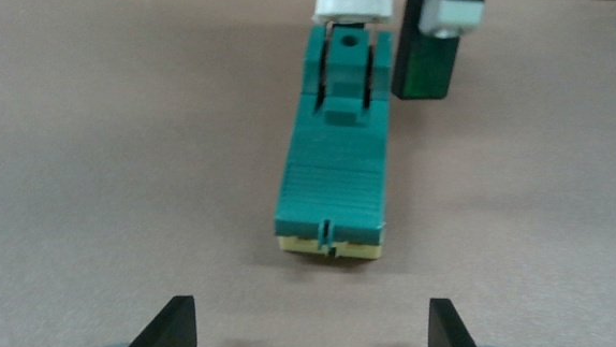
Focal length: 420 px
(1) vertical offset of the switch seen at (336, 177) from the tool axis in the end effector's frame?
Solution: 57 millimeters up.
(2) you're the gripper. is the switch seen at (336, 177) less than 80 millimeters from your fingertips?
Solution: Yep.
